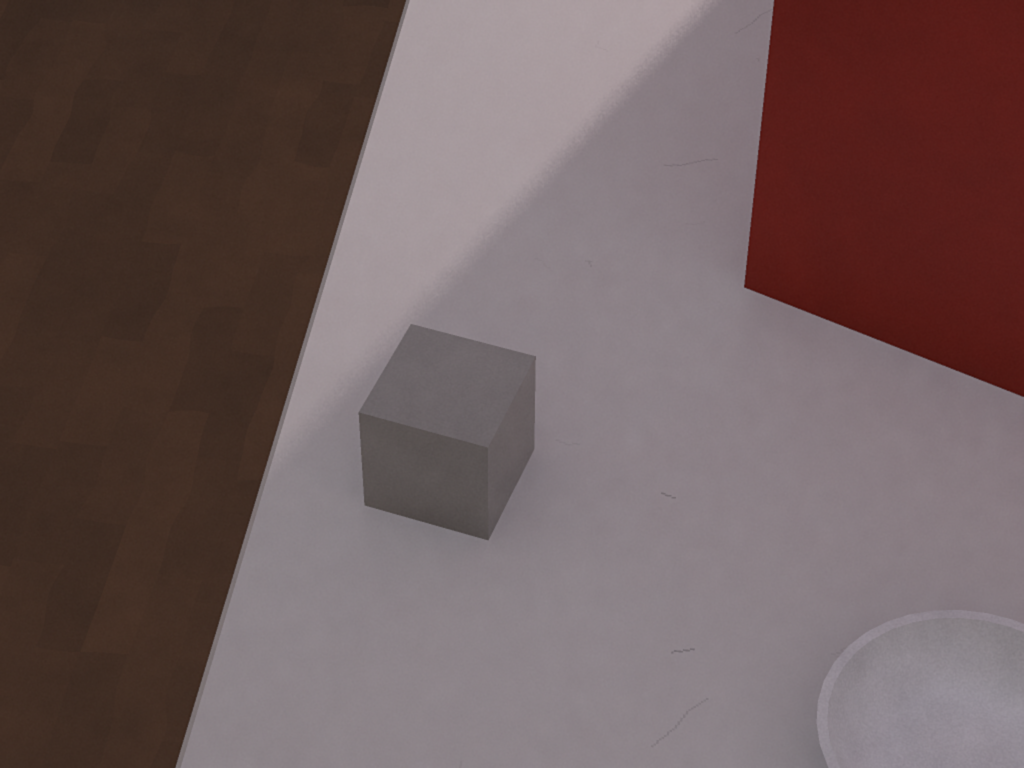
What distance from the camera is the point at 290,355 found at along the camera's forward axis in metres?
1.919

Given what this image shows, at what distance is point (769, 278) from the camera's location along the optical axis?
773 mm

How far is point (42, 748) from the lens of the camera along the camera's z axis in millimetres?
1624

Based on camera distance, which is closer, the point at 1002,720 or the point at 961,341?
the point at 1002,720

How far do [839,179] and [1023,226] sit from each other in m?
0.063

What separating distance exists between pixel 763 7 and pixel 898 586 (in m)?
0.307

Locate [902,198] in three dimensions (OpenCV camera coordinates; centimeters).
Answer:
(12.6, -6.0, 71.9)

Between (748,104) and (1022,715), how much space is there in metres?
0.300

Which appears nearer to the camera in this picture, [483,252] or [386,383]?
[386,383]

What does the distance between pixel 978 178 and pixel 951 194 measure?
12 millimetres

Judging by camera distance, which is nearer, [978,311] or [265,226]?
[978,311]

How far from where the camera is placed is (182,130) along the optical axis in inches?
84.28

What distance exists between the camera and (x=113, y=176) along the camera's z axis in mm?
2091

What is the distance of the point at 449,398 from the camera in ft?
2.241

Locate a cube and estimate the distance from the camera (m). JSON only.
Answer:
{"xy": [448, 431], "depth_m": 0.673}

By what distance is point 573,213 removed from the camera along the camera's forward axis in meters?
0.811

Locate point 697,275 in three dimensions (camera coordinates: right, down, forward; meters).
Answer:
(0.066, -0.038, 0.787)

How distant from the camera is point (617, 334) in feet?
2.511
